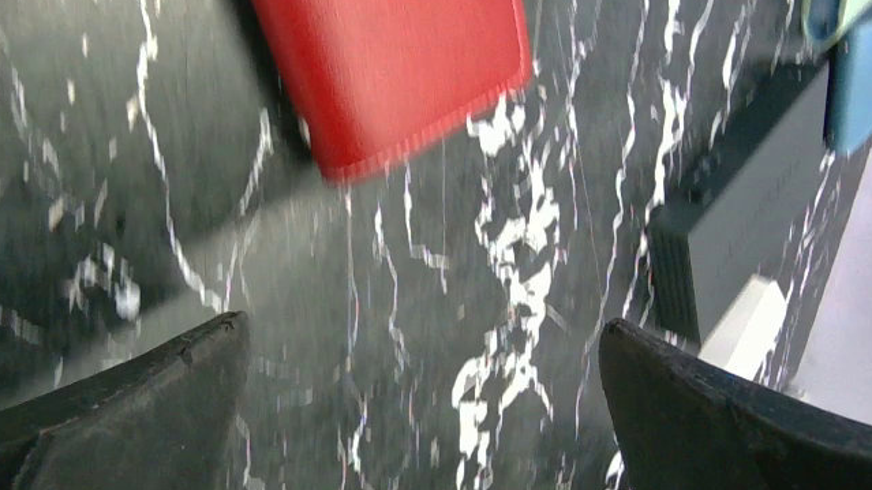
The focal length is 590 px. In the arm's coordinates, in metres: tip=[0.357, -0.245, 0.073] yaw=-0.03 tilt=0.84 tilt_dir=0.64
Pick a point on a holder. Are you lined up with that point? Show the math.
Holder: pixel (389, 36)
Where the gripper would land if lowered vertically: (313, 266)
Offset right in the image ≈ 0.011 m
Offset up in the image ≈ 0.068 m
Image right, in the arm's axes = (cos(yaw), sin(yaw)) = (cos(-0.03), sin(-0.03)) = (1.000, -0.030)
Image up, in the arm's axes = (-sin(yaw), cos(yaw)) = (0.030, 1.000)
Move = offset right × image right + offset up × image up = 0.011 × (1.000, -0.030) + 0.068 × (0.030, 1.000) = (0.013, 0.068) m
Target = tip + move = (0.357, -0.245) + (0.013, 0.068) = (0.370, -0.177) m
Distance to move = √(0.013² + 0.068²) = 0.069 m
Lined up (within 0.02 m)? 0.069 ≥ 0.02, so no
